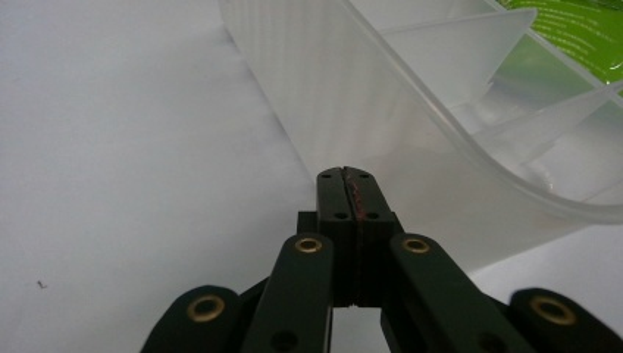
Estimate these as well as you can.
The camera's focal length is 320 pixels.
Which of the surface at column 162, row 141 and the surface at column 202, row 56 is at the front, depth-wise?
The surface at column 162, row 141 is nearer the lens.

Say the depth of the surface at column 194, row 125.
That's 6.7 in.

How far do you reckon the surface at column 52, row 255 is from the surface at column 21, row 203?
They're about 1.2 in apart.

What is the depth value of the surface at column 338, row 103?
4.4 in from the camera.

Give the depth of the surface at column 504, row 87 relative to the camera.
8.3 in from the camera.

The surface at column 52, row 255 — depth?
It's 5.0 in away.

Guess how far the surface at column 21, row 203 is from the lens.
It's 5.3 in away.

